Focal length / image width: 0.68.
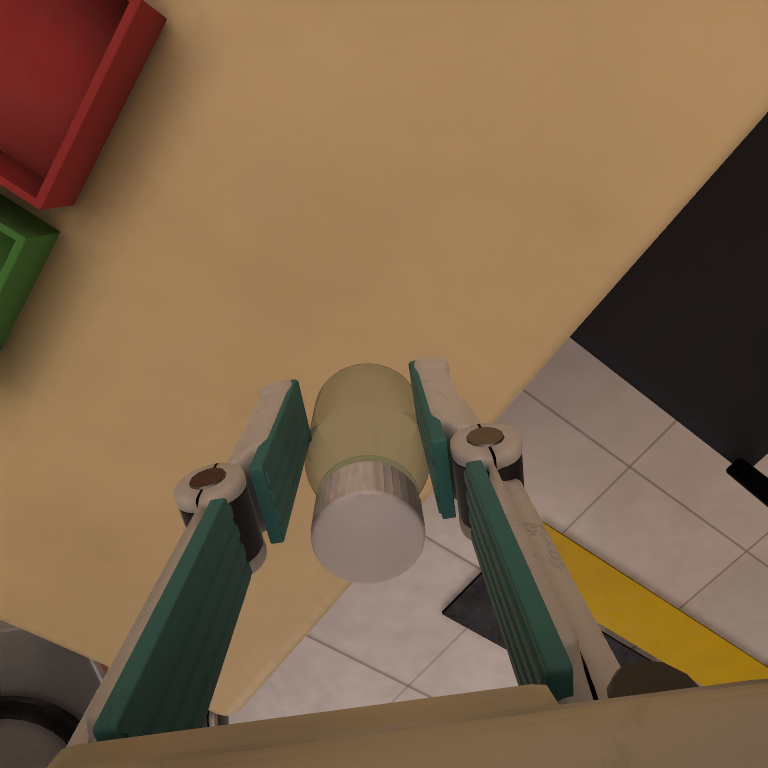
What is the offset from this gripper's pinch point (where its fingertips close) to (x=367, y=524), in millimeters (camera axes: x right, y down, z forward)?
(4, 25, -27)

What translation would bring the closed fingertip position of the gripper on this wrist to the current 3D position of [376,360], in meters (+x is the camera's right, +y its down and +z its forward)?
(0.003, -0.031, 0.227)

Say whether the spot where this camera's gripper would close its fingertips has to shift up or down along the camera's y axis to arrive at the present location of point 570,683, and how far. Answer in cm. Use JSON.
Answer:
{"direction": "down", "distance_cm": 2.7}

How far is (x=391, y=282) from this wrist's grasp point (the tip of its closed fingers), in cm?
22.3

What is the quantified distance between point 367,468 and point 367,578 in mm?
31

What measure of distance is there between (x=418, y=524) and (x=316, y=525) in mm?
28

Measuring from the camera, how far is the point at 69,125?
1.085 ft

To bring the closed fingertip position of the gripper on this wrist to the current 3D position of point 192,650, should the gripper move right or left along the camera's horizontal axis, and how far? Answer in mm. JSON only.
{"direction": "left", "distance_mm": 26}

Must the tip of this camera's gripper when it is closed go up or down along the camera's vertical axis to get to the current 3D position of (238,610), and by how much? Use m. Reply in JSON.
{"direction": "down", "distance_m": 0.037}

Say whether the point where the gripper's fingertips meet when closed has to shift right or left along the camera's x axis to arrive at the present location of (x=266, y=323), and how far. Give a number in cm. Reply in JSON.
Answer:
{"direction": "left", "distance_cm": 7.7}

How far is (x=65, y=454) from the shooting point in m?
0.42

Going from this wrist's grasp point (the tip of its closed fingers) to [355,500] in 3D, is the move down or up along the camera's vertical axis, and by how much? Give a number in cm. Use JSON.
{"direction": "down", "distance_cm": 1.8}

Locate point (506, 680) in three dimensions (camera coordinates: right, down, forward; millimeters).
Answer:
(361, 875, 1570)

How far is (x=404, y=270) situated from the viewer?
37.5 centimetres

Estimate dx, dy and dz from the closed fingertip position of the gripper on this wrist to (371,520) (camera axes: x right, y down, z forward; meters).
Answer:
(0.005, 0.024, -0.027)

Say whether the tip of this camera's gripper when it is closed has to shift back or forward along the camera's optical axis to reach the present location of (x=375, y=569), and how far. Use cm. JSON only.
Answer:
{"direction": "back", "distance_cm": 2.1}

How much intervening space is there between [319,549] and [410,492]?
0.098ft

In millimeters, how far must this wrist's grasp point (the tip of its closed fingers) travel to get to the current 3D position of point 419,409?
27

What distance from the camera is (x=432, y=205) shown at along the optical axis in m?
0.36

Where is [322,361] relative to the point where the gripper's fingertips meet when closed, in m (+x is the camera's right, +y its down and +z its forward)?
(-0.038, -0.030, 0.226)
